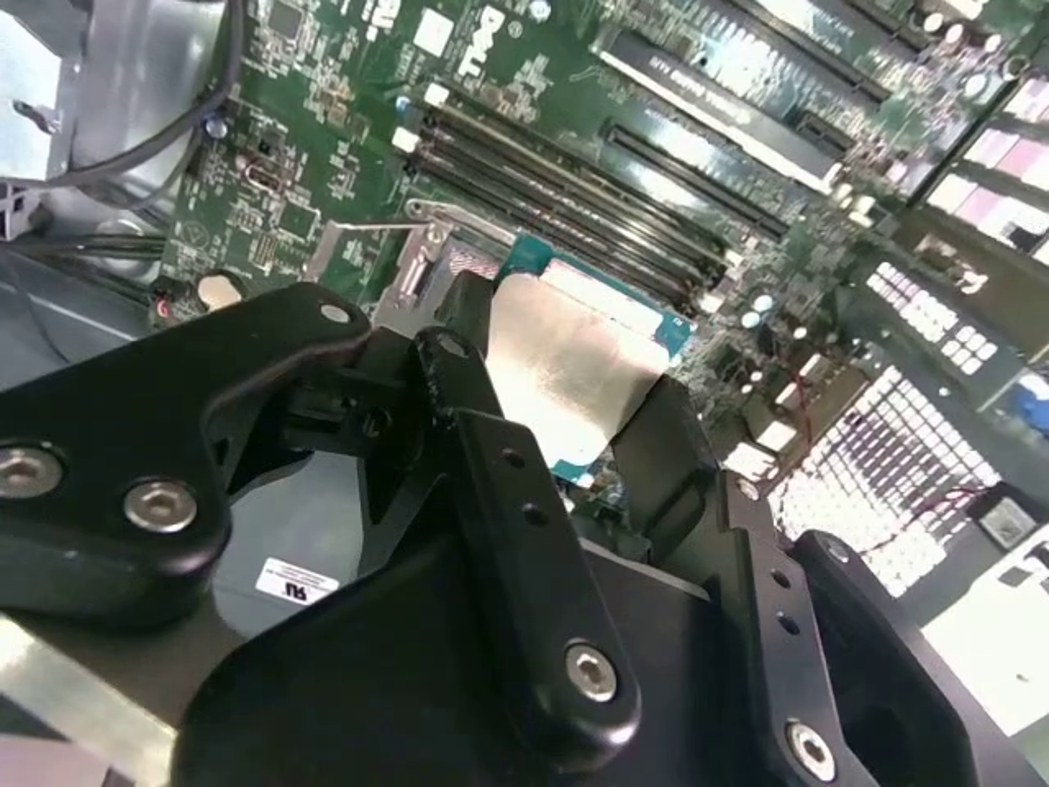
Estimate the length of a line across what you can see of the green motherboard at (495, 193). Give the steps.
Physical span ~ 32.1 cm
Endpoints: (181, 193), (913, 193)
Span in pixels = 913 - 181 = 732 px
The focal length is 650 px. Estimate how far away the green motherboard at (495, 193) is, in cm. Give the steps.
Depth = focal length * physical span / span in pixels = 650 * 32.1 / 732 = 28.5 cm
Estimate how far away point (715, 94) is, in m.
0.198
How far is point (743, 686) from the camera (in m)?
0.074
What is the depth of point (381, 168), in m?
0.277
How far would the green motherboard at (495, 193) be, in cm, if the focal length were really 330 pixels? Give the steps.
Depth = focal length * physical span / span in pixels = 330 * 32.1 / 732 = 14.5 cm
